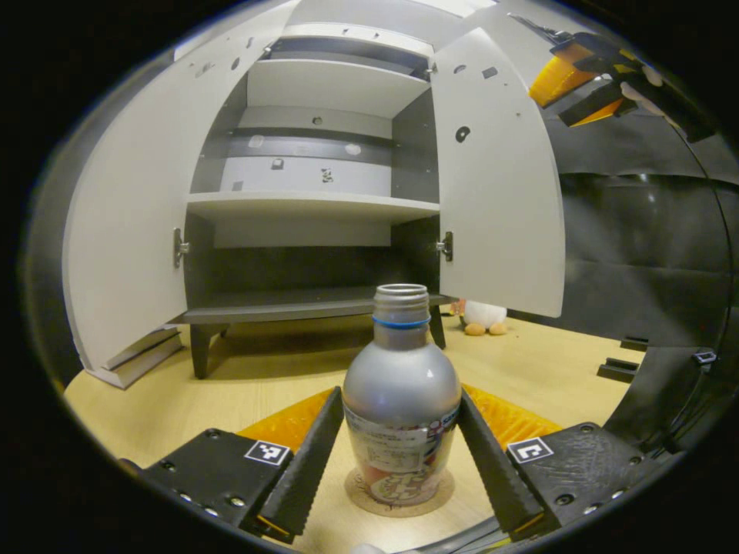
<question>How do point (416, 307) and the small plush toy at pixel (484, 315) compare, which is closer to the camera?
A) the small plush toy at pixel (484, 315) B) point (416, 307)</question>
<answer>B</answer>
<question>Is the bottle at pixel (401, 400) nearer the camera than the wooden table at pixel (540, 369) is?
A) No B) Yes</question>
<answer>B</answer>
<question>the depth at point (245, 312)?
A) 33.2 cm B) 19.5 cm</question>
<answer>A</answer>
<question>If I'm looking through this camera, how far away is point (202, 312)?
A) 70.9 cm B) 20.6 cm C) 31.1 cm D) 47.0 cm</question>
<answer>C</answer>
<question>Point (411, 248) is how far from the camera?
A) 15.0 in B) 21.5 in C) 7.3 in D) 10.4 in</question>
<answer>B</answer>
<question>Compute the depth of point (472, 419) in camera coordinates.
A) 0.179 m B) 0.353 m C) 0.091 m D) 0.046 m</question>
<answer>C</answer>
